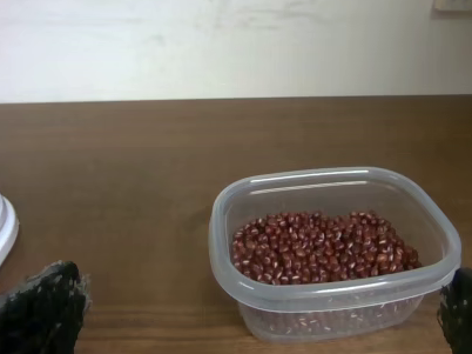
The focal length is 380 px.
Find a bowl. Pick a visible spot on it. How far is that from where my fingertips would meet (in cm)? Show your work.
Where the fingertips would meet: at (267, 284), depth ≈ 9.5 cm
Bowl: at (303, 313), depth ≈ 23.3 cm
Ahead = object depth − fingertip depth = 23.3 − 9.5 = 13.8 cm
Right of the fingertips ≈ 2.2 cm
Down from the fingertips ≈ 6.9 cm
Total distance = √(ahead² + right² + down²) = √(13.8² + 2.2² + 6.9²) = 15.6 cm
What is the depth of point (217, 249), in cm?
23.9
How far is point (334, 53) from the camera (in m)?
0.605
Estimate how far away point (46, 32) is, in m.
0.549
